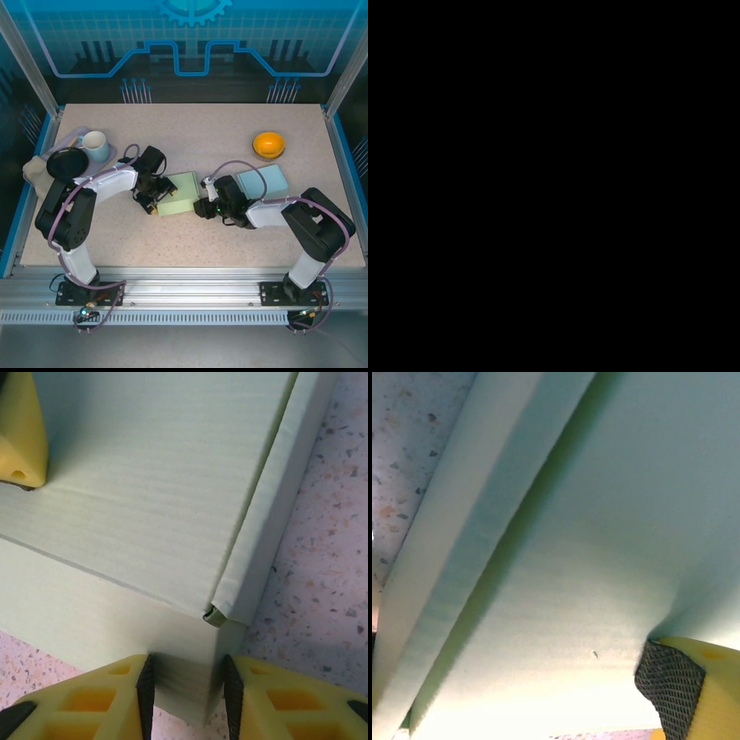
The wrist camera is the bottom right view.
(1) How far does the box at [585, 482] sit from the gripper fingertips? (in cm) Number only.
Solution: 5.2
